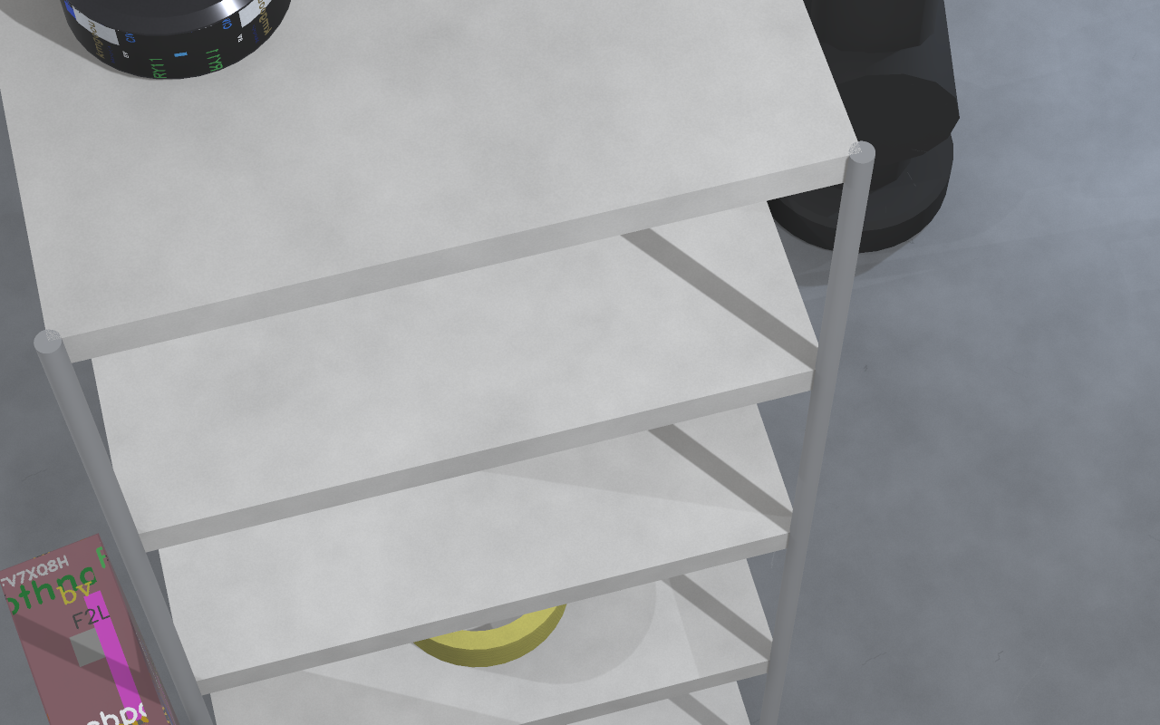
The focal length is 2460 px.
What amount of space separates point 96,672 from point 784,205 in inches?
24.26

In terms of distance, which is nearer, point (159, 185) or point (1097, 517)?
point (159, 185)

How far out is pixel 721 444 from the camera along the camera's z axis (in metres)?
1.162

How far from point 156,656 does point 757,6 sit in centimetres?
72.1

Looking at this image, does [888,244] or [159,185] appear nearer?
[159,185]

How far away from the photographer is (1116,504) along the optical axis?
1.511 metres

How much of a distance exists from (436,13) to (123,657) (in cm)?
39.9

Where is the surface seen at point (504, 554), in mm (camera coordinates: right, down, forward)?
(-35, 89, 1135)

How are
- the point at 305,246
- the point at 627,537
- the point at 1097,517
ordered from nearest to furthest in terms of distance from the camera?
the point at 305,246 → the point at 627,537 → the point at 1097,517

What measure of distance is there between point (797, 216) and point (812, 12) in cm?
16.1

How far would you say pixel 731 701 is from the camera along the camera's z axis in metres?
1.432

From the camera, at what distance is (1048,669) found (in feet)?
4.786

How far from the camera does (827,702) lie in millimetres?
1450

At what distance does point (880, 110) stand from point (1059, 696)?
0.364 metres

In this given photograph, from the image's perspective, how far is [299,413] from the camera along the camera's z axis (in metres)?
0.994

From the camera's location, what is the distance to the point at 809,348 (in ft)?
3.304

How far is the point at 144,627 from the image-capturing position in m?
1.477

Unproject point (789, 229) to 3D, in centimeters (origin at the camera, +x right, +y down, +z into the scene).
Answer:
(13.7, -8.6, 160.0)

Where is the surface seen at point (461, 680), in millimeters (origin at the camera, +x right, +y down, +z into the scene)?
(-61, 164, 1273)

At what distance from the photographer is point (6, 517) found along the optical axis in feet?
4.963

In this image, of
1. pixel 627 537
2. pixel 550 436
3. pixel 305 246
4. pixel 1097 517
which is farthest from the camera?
pixel 1097 517

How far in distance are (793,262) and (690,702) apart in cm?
31.9
